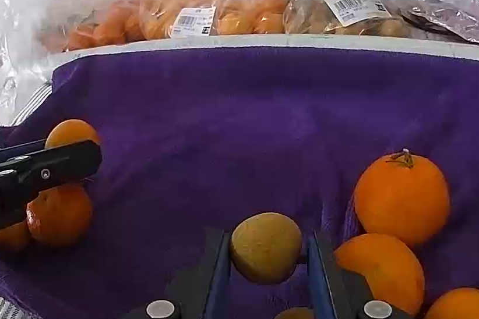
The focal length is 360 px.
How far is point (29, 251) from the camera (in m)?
0.179
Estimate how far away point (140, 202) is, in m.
0.198
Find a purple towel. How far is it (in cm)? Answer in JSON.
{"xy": [211, 136], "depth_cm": 23.0}
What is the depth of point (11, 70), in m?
0.303
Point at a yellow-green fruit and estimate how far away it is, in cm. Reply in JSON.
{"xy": [266, 241], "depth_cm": 11.1}
